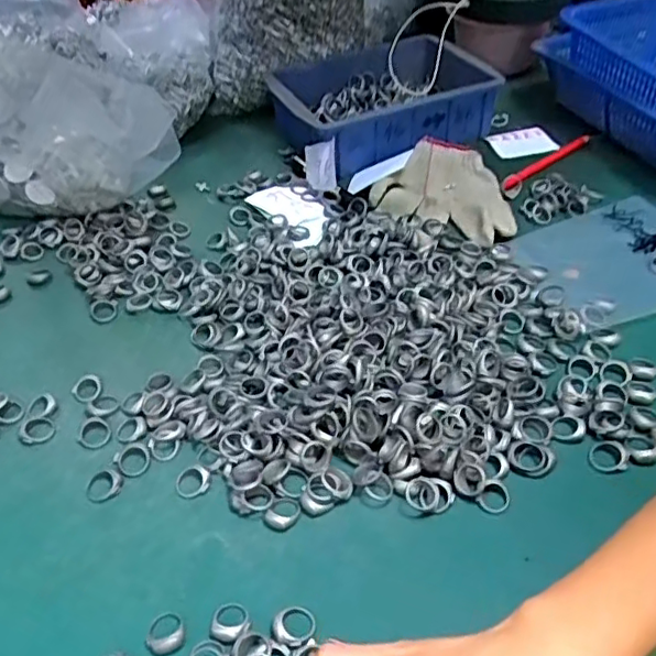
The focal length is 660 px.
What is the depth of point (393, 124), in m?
0.81
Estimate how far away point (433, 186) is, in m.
0.69
